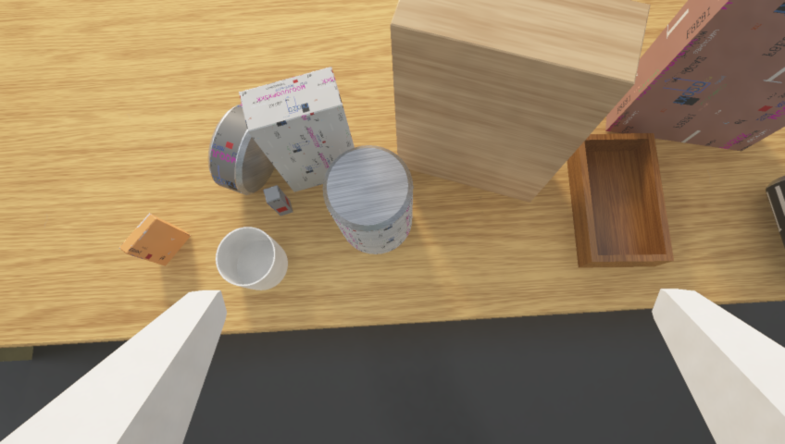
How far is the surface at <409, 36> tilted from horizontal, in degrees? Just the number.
90
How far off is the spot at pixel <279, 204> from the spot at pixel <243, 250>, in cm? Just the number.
6
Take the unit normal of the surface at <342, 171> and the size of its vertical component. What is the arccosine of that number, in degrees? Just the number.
0
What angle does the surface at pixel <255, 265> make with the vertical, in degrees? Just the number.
90
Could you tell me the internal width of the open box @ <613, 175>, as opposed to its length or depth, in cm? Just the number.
6
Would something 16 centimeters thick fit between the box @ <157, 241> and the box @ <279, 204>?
no
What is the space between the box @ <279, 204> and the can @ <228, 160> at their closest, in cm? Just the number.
2
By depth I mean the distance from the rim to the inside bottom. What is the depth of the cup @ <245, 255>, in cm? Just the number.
5
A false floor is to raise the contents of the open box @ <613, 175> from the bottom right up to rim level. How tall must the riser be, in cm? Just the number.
3
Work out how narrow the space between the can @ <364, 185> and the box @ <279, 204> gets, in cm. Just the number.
5
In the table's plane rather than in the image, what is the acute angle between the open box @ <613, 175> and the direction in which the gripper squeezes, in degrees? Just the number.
90
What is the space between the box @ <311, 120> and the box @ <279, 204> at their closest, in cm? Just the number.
1
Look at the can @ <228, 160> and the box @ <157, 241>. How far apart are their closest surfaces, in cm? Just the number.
6
